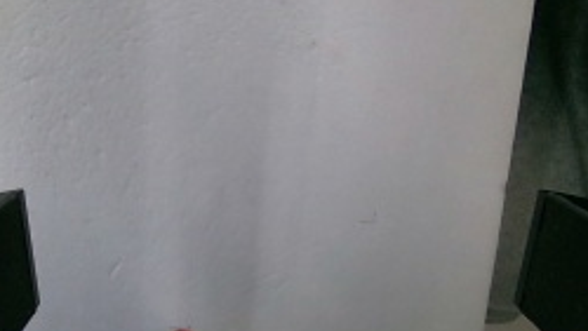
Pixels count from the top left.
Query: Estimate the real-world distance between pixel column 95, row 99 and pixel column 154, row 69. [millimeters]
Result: 28
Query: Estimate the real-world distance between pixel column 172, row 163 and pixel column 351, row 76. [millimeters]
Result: 84
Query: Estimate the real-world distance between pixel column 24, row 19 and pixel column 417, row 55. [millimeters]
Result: 160
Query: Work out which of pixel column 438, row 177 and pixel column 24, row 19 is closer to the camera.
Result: pixel column 24, row 19
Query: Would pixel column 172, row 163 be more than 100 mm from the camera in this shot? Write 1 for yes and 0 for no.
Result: 1
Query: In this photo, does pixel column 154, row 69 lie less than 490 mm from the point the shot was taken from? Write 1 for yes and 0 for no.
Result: 1
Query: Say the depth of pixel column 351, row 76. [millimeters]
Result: 220
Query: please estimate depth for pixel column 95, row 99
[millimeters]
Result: 207
